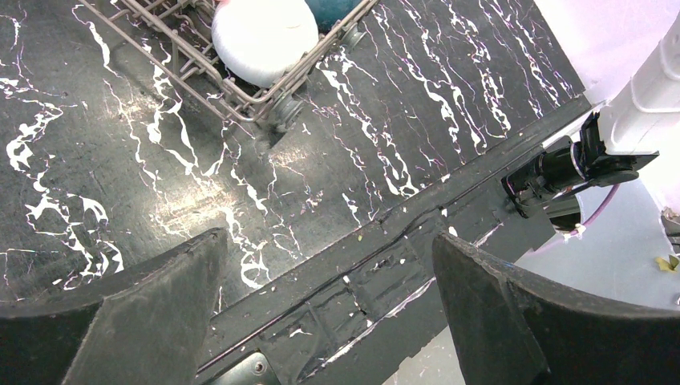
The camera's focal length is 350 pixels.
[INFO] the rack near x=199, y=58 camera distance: 28.1 centimetres
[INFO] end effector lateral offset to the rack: left: 10.8 centimetres
